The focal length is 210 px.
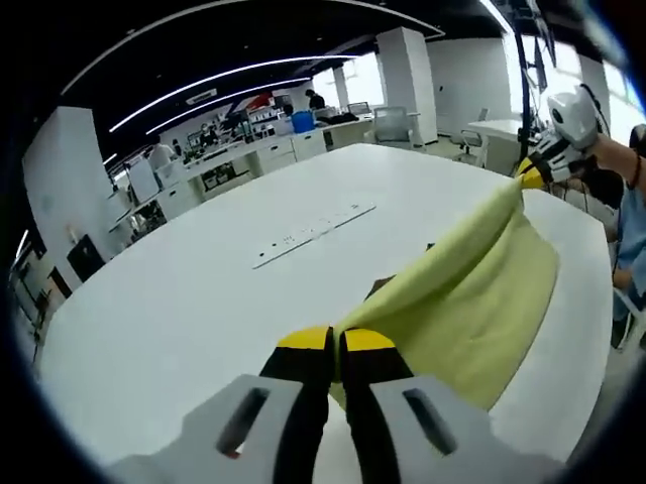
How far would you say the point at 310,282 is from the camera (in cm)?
31.2

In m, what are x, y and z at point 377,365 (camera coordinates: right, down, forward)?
(0.018, 0.052, 0.073)

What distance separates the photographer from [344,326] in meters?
0.12

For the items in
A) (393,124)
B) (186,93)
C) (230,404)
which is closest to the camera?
(230,404)

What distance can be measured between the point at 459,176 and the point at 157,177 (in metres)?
2.38

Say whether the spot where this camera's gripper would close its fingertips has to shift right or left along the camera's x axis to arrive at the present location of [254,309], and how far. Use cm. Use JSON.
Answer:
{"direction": "left", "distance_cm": 11.1}

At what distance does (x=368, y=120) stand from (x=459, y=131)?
2.92 m

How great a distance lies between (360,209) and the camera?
463 millimetres

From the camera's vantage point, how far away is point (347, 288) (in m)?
0.29

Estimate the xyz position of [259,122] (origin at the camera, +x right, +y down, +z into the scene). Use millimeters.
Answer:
(-2053, -3231, 5151)

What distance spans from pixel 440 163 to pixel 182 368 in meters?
0.85

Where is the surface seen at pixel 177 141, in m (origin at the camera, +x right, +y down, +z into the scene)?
(-4.614, -2.827, 4.600)

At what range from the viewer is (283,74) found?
5265 mm

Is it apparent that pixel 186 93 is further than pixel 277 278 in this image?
Yes

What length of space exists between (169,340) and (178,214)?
1.97 m

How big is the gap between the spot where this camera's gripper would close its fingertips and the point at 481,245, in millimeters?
133

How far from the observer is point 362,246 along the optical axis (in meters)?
0.36

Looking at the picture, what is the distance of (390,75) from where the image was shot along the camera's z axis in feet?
11.37

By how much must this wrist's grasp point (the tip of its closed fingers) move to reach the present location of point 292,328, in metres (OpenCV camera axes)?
(-0.048, 0.065, 0.124)

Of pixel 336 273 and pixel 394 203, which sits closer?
pixel 336 273

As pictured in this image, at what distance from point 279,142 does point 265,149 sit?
161 millimetres

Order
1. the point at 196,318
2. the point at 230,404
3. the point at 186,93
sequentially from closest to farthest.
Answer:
the point at 230,404, the point at 196,318, the point at 186,93

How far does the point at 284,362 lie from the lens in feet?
0.25

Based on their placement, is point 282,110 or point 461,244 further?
point 282,110

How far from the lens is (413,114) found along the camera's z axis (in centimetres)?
294.8

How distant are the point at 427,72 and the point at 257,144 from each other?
383.6cm

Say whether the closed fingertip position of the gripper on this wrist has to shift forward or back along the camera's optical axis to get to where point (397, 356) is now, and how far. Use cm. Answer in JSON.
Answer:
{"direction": "back", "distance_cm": 4.8}
